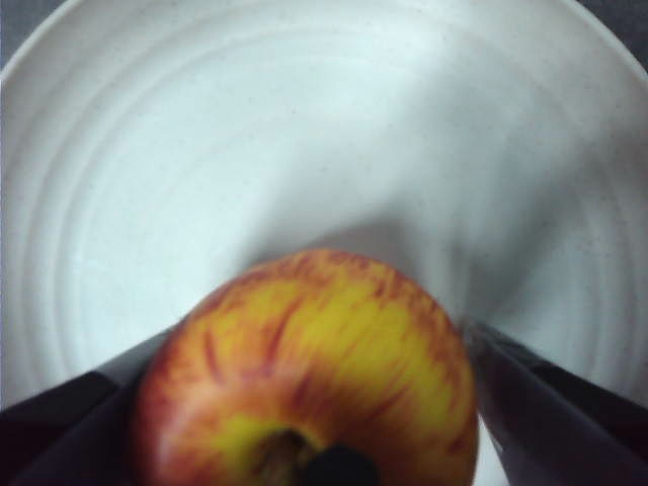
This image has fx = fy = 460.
Prompt: closest to cam between the spot at pixel (x=181, y=220) and the spot at pixel (x=431, y=451)?
Response: The spot at pixel (x=431, y=451) is the nearer one.

Prompt: For my depth test, please say which of the spot at pixel (x=313, y=393) and the spot at pixel (x=89, y=97) is the farther object.
Response: It's the spot at pixel (x=89, y=97).

Prompt: How much distance separates the camera from the spot at pixel (x=507, y=115)? A rough figure will do.
Response: It's roughly 5in from the lens.

Prompt: Let me check the distance from the spot at pixel (x=392, y=191) to the spot at pixel (x=313, y=393). A rough figure will do.
Response: My estimate is 3in.

Prompt: How far into the scene is the spot at pixel (x=392, y=191), counting from the camera? A rough figure will do.
Response: 5in from the camera.

Prompt: Estimate depth: the spot at pixel (x=94, y=108). A rough figure will do.
Response: The camera is 5in from the spot at pixel (x=94, y=108).

